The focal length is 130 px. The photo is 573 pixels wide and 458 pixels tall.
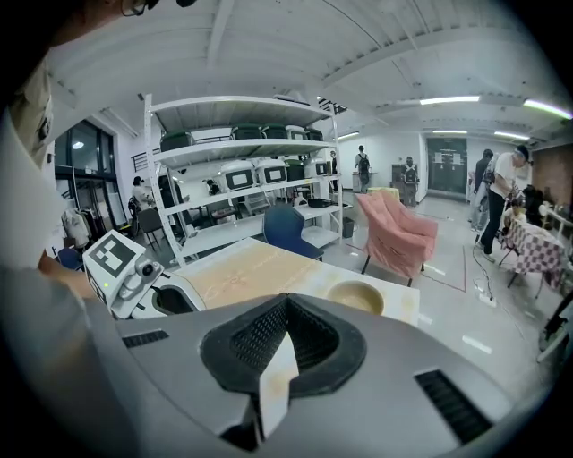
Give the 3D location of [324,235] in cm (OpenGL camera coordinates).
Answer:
(55.7, -12.8, -202.8)

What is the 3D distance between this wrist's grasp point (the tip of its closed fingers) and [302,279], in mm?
318

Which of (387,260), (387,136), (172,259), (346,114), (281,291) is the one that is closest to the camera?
(281,291)

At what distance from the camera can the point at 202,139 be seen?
4.920 m

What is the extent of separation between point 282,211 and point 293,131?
0.974 meters

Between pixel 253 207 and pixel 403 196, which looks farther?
pixel 403 196

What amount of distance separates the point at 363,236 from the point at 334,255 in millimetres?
786

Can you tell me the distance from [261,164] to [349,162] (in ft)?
17.106

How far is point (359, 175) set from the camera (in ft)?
15.123

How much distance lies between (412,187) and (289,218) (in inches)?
176.08

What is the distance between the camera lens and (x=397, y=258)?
925 mm

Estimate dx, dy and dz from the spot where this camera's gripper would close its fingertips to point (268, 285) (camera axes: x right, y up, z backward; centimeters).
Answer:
(-5.5, -12.7, -28.7)

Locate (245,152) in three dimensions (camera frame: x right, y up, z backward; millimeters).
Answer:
(-489, 864, -1404)

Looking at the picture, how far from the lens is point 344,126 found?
167.29 inches

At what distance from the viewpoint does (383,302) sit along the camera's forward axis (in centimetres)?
22.0

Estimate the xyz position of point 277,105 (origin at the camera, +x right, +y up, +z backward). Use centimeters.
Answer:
(-10.2, 122.2, -107.5)

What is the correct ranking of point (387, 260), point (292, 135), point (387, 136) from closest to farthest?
point (387, 260)
point (292, 135)
point (387, 136)

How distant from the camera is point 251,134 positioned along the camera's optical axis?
116.2cm

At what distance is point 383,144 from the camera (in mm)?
3689

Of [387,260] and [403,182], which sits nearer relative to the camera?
[387,260]

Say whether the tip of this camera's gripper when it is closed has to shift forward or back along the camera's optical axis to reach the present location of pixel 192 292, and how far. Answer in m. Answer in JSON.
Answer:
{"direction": "forward", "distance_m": 0.063}

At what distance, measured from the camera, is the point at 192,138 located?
92.9 centimetres

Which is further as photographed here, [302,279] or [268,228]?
[268,228]

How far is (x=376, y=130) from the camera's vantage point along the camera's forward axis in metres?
3.685

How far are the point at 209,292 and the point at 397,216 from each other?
5.604 ft

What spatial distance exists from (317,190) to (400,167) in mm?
3740

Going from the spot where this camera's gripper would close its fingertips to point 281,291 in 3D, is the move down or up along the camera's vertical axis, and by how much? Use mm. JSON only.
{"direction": "down", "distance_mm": 131}
